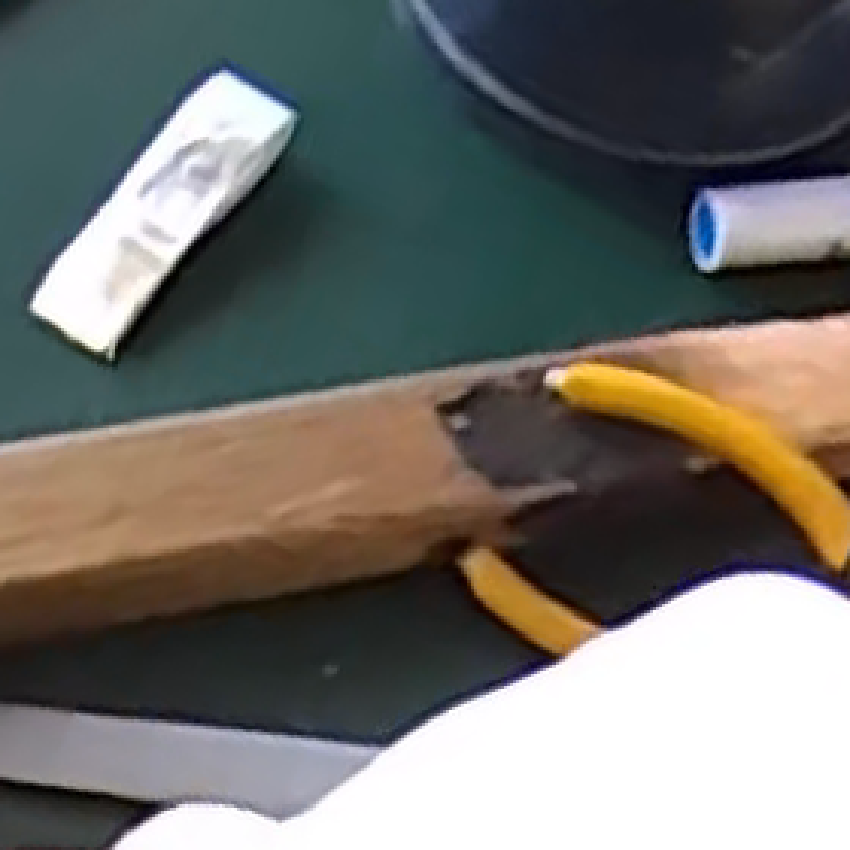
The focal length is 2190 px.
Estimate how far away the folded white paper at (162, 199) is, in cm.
39.5
